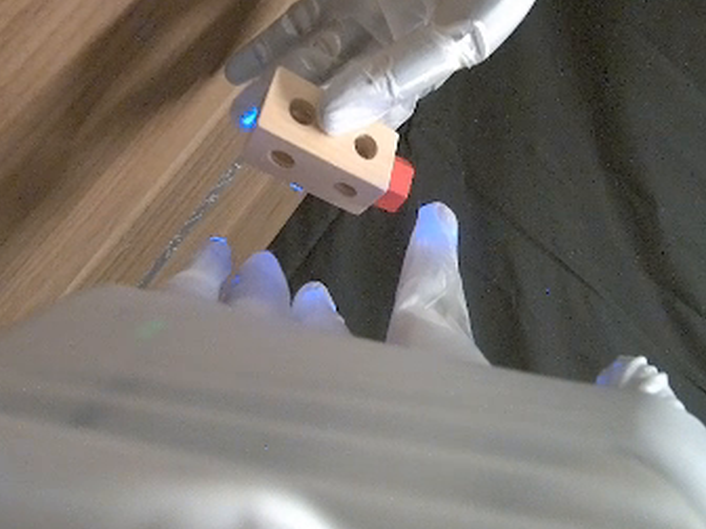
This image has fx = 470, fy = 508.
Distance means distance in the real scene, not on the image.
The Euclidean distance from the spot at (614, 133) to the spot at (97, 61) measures 30.6 inches.
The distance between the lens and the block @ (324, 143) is 7.7 inches.
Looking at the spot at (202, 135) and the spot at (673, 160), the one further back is the spot at (673, 160).
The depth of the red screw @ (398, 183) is 8.4 inches.
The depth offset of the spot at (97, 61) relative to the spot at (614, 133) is -20.9 inches.
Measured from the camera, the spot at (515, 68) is 29.8 inches away.
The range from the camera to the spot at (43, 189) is 9.5 inches.
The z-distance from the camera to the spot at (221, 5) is 10.6 inches.
